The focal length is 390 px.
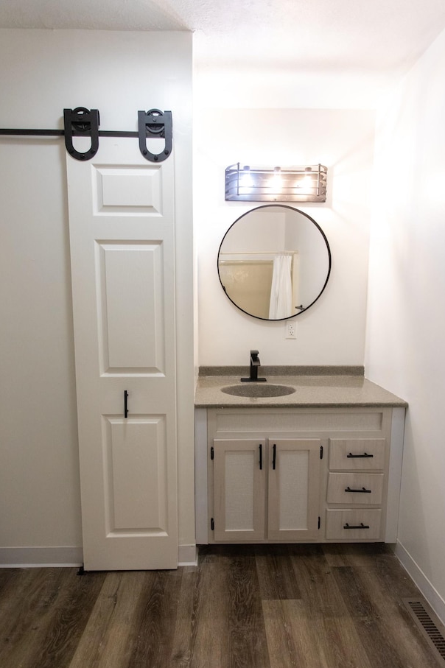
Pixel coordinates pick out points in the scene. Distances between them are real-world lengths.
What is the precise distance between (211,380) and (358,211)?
1393mm

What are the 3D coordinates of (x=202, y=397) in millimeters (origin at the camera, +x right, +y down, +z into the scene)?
(-102, 331, 2047)

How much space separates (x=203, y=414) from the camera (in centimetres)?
197

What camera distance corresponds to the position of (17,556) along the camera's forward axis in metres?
1.99

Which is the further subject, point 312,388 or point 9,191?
point 312,388

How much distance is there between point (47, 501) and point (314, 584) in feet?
4.50

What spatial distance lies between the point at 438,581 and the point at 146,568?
4.42 ft

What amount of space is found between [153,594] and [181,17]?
253 cm

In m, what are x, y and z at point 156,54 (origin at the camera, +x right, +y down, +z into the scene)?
(-0.29, -1.24, 1.77)

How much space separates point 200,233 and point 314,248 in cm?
72

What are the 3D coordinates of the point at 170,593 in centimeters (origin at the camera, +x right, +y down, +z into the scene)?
(-24, 120, 181)

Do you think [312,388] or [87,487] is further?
[312,388]

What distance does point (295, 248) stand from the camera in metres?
2.46

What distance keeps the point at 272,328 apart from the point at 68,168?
4.73 feet

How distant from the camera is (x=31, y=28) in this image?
5.75ft

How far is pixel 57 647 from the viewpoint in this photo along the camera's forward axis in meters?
1.54

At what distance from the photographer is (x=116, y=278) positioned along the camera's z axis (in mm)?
1809

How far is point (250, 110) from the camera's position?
7.85 feet

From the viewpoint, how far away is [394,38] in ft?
5.80

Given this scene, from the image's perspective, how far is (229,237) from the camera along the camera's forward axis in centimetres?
245
